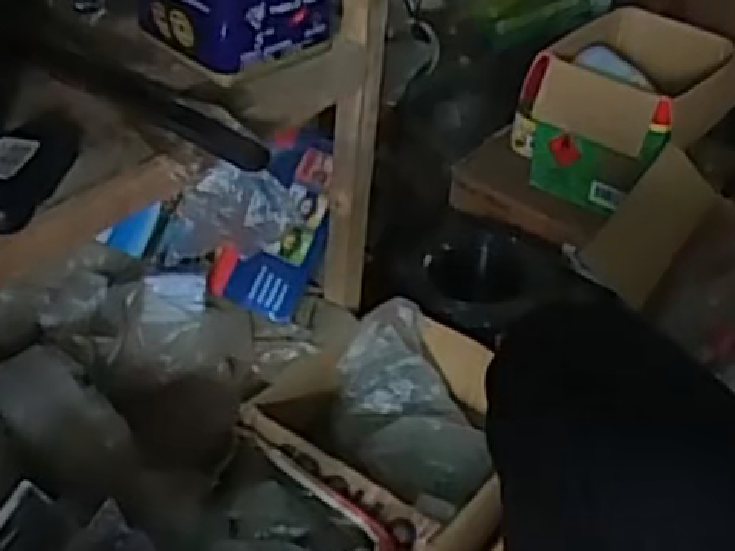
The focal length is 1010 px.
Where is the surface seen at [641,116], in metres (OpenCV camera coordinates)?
(0.349, -0.202, 1.262)

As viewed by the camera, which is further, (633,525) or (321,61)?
(321,61)

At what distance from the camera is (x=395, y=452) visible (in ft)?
3.542

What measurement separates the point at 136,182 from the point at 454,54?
0.724 metres

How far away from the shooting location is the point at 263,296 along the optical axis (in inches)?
43.48

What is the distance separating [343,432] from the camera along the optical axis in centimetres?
119.9

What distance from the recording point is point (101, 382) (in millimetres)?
983

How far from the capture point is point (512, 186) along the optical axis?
141.4 cm

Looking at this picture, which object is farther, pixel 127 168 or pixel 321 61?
pixel 321 61

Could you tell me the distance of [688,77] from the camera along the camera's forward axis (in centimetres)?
135.7

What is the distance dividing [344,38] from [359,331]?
357 millimetres

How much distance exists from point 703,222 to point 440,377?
39.7 centimetres

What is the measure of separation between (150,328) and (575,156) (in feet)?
2.030

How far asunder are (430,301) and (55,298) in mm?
435

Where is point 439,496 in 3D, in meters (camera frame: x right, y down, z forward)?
(0.075, 0.229, 1.039)

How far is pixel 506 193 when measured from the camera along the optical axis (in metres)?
1.409

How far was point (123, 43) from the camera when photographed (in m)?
0.936

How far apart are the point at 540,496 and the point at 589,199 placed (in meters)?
0.824

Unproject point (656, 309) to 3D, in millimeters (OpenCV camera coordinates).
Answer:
(373, 43, 1279)

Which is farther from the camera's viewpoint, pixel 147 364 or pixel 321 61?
pixel 147 364

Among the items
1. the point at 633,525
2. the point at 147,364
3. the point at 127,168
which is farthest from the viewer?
the point at 147,364

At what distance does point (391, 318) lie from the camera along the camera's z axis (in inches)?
45.80

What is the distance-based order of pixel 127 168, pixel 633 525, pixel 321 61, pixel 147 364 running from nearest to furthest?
pixel 633 525
pixel 127 168
pixel 321 61
pixel 147 364
